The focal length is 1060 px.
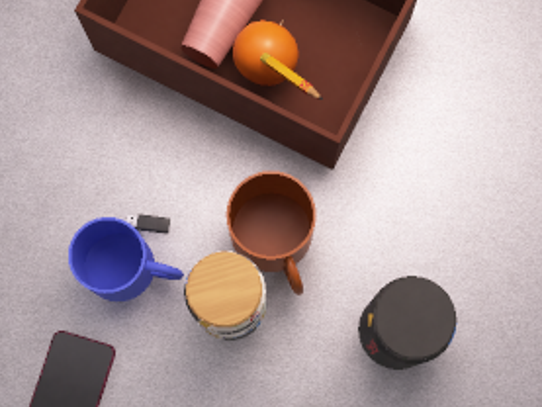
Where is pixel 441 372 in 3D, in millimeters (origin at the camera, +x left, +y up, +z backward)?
(-185, -184, -1144)

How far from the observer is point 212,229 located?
117.6cm

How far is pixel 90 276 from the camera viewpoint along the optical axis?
45.75 inches

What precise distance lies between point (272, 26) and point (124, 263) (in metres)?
0.302

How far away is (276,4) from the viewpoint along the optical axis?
122.3 centimetres

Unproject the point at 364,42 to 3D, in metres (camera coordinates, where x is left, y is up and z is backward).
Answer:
(-0.107, 0.183, -1.214)

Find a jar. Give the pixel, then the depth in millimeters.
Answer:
(225, 294), 1015 millimeters

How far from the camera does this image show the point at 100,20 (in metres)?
1.096

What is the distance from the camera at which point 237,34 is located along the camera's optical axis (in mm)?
1177

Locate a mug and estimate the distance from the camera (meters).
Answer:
[272,222], 1.173 meters

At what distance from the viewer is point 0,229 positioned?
1177 millimetres

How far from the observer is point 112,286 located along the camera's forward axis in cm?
116.0

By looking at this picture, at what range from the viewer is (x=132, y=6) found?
122.3 centimetres

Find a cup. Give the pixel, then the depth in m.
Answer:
(225,8), 1.159 m
